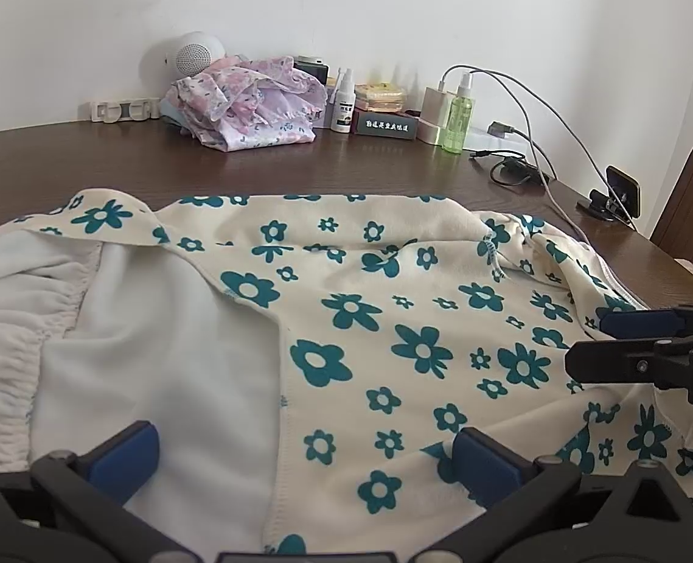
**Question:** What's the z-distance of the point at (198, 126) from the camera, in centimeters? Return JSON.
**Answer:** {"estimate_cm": 47.6}

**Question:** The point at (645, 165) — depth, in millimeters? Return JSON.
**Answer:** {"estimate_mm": 1073}

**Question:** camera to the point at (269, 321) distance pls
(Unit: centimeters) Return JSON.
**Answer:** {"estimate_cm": 20.7}

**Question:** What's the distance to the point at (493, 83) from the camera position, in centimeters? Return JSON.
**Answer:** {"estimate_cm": 78.7}

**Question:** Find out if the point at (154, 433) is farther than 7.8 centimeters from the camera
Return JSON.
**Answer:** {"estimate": true}

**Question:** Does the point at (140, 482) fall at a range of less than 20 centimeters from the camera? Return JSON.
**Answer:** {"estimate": true}

